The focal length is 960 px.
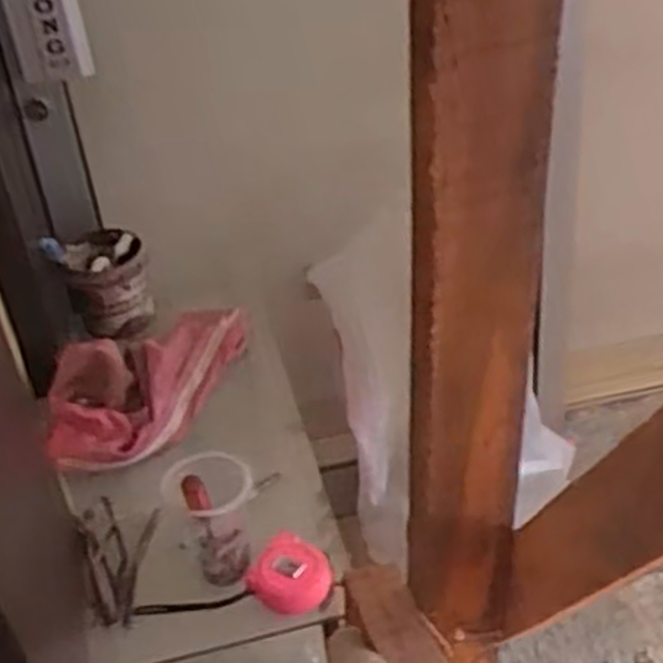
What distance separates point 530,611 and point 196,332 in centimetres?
93.8

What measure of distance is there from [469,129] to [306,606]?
0.737m

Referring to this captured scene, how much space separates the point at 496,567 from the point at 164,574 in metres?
0.628

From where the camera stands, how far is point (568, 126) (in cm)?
147.7

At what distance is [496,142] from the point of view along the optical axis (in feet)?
1.335

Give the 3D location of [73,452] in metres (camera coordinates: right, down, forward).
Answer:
(-0.333, 0.159, 1.261)

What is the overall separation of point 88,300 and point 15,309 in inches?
4.14

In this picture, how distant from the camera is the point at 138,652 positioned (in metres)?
1.040

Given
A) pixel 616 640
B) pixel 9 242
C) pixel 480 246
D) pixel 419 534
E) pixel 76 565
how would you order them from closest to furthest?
pixel 480 246 < pixel 419 534 < pixel 76 565 < pixel 9 242 < pixel 616 640

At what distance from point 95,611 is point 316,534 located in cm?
27.2

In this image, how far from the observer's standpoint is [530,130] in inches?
16.01

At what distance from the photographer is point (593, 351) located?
1838 mm

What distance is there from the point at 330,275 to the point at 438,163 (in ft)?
4.075

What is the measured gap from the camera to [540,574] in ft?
1.705

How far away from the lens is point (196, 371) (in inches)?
52.76

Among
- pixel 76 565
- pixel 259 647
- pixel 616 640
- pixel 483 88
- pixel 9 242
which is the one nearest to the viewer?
pixel 483 88

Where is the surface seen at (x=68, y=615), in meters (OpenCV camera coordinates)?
(-0.302, 0.327, 1.098)

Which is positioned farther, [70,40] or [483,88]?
[70,40]

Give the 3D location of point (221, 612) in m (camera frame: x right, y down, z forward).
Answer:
(-0.123, 0.312, 1.049)

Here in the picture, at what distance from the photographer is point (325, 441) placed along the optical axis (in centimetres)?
210.9

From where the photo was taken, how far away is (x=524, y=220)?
42.7cm

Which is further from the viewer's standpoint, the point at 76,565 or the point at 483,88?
the point at 76,565

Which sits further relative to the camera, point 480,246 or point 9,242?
point 9,242
